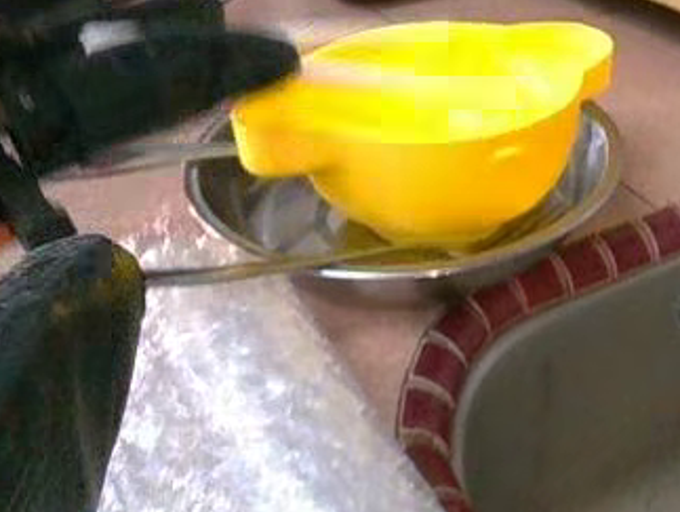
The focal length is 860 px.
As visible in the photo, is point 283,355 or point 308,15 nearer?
point 283,355

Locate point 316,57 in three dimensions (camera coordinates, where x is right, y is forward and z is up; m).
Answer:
(-0.009, 0.319, 0.076)

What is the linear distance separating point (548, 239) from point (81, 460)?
0.221 metres

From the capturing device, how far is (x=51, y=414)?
7.3cm

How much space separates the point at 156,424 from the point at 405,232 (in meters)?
0.106

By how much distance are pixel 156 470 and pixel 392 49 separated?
7.64 inches

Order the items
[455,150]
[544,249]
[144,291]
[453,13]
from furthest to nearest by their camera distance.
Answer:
[453,13] → [544,249] → [455,150] → [144,291]

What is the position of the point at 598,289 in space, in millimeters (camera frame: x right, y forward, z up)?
(96, 307, -12)

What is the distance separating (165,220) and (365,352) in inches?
3.29

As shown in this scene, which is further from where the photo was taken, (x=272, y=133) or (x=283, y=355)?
(x=272, y=133)

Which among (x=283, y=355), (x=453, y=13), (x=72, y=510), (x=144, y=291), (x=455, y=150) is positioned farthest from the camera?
(x=453, y=13)

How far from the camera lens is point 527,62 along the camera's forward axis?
12.10 inches

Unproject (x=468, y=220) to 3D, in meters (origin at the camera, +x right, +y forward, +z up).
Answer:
(0.042, 0.273, 0.012)

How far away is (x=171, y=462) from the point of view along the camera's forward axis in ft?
0.676

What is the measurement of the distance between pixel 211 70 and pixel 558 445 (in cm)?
20.2

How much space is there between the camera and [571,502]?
363 millimetres

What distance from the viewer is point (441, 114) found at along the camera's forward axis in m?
0.276

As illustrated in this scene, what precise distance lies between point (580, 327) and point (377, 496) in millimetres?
151

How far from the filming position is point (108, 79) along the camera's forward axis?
225 mm

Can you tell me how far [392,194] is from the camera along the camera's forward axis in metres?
0.270

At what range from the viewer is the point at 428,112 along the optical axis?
278 mm

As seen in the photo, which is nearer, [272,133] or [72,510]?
[72,510]

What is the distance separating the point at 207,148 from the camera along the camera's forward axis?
0.954 feet
